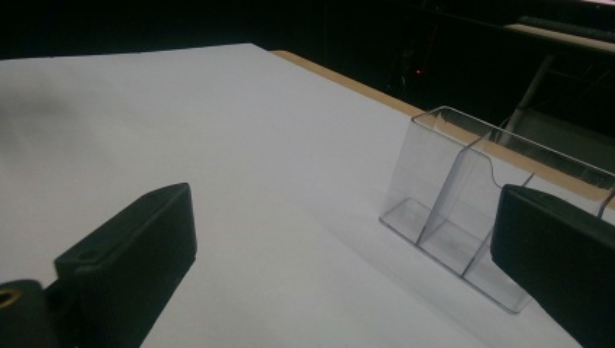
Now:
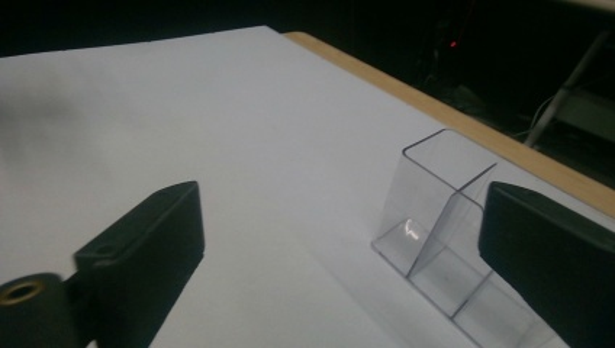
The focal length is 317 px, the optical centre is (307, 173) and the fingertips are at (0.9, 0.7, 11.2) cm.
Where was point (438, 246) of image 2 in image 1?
[439, 219]
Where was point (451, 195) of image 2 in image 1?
[459, 152]
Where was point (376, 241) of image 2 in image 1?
[383, 216]
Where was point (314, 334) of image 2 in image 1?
[337, 294]
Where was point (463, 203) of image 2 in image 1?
[468, 162]
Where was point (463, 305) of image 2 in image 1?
[469, 265]
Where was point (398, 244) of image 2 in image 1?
[404, 219]
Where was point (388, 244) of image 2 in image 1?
[394, 219]
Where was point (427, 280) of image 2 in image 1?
[434, 247]
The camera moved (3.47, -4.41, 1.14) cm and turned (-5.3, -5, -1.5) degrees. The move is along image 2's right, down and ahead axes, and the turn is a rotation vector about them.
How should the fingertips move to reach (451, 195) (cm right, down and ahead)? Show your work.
In image 1: (459, 152)
Lens distortion: small
Corrected for the turn = (459, 152) rotated by (5.3, 5, 1.5) degrees = (497, 125)
Parallax in y = 125 - 195 = -70 px
Pixels from centre = 125 - 173 = -48 px
Depth = (focal length · move down - pixels from centre · move ahead) / parallax = (317 · (-4.41) - (-48) · 1.14) / (-70) = (-1397.97 - (-54.72)) / (-70) = -1343.25 / (-70) = 19.2 cm
Right of the camera = (x - centre x) · depth / focal length = (451 - 307) · 19.2 / 317 = 8.7 cm
Down from the camera = (y - centre y) · depth / focal length = (195 - 173) · 19.2 / 317 = 1.3 cm
From the fingertips = (right, down, depth) - fingertips = (8.7, 1.3, 19.2) - (0.9, 0.7, 11.2) = (7.8, 0.6, 8.0) cm
Between the fingers? no
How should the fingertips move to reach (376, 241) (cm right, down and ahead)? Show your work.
In image 1: (383, 216)
Lens distortion: small
Corrected for the turn = (383, 216) rotated by (5.3, 5, 1.5) degrees = (411, 189)
Parallax in y = 189 - 241 = -52 px
Pixels from centre = 189 - 173 = 16 px
Depth = (focal length · move down - pixels from centre · move ahead) / parallax = (317 · (-4.41) - 16 · 1.14) / (-52) = (-1397.97 - 18.24) / (-52) = -1416.21 / (-52) = 27.2 cm
Right of the camera = (x - centre x) · depth / focal length = (376 - 307) · 27.2 / 317 = 5.9 cm
Down from the camera = (y - centre y) · depth / focal length = (241 - 173) · 27.2 / 317 = 5.8 cm
From the fingertips = (right, down, depth) - fingertips = (5.9, 5.8, 27.2) - (0.9, 0.7, 11.2) = (5.0, 5.1, 16.0) cm
Between the fingers? no
